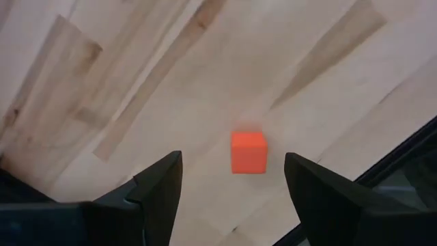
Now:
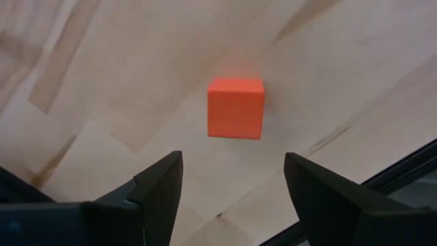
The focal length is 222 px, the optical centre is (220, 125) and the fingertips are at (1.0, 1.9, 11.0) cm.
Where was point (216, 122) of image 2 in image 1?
[237, 164]
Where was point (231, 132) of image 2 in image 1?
[248, 171]
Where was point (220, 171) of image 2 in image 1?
[235, 195]
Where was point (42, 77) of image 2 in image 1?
[107, 136]
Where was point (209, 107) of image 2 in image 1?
[232, 155]
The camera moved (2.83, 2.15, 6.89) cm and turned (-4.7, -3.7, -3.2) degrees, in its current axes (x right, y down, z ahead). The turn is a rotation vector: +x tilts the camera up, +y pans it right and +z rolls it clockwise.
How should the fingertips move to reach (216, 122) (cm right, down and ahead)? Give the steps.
Match in image 1: (237, 164)
Lens distortion: small
Without the rotation = (237, 164) rotated by (4.7, 3.7, 3.2) degrees = (250, 147)
Parallax in x = 250 − 216 = 34 px
Pixels from centre = 250 − 220 = 30 px
Depth = (focal length × move right − pixels from centre × move ahead) / parallax = (222 × 2.83 − 30 × 6.89) / 34 = (628.26 − 206.7) / 34 = 421.56 / 34 = 12.4 cm
Right of the camera = (x − centre x) × depth / focal length = (216 − 220) × 12.4 / 222 = -0.2 cm
Down from the camera = (y − centre y) × depth / focal length = (122 − 125) × 12.4 / 222 = -0.2 cm
From the fingertips = (right, down, depth) − fingertips = (-0.2, -0.2, 12.4) − (1.0, 1.9, 11.0) = (-1.2, -2.1, 1.4) cm
Between the fingers? no
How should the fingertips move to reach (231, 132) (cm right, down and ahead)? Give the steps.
Match in image 1: (248, 171)
Lens distortion: small
Without the rotation = (248, 171) rotated by (4.7, 3.7, 3.2) degrees = (260, 155)
Parallax in x = 260 − 231 = 29 px
Pixels from centre = 260 − 220 = 40 px
Depth = (focal length × move right − pixels from centre × move ahead) / parallax = (222 × 2.83 − 40 × 6.89) / 29 = (628.26 − 275.6) / 29 = 352.66 / 29 = 12.2 cm
Right of the camera = (x − centre x) × depth / focal length = (231 − 220) × 12.2 / 222 = 0.6 cm
Down from the camera = (y − centre y) × depth / focal length = (132 − 125) × 12.2 / 222 = 0.4 cm
From the fingertips = (right, down, depth) − fingertips = (0.6, 0.4, 12.2) − (1.0, 1.9, 11.0) = (-0.4, -1.5, 1.2) cm
Between the fingers? no
